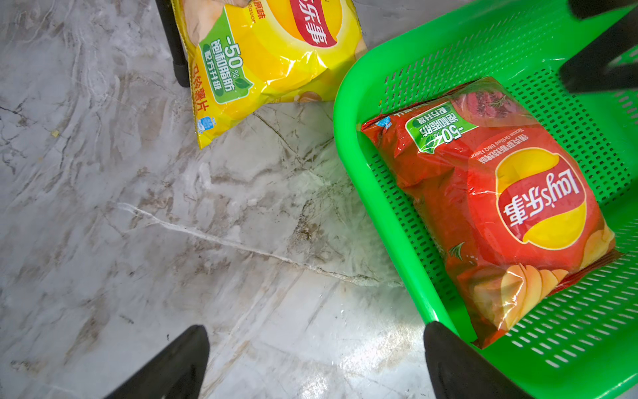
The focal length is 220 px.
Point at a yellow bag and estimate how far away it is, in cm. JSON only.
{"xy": [269, 50], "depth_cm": 19.0}
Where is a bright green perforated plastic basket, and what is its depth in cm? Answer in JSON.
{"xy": [568, 353], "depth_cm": 15.6}
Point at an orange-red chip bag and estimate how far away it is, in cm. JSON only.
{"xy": [506, 205], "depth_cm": 16.9}
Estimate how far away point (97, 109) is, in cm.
26.1
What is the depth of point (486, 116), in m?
0.195
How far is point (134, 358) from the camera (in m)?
0.218
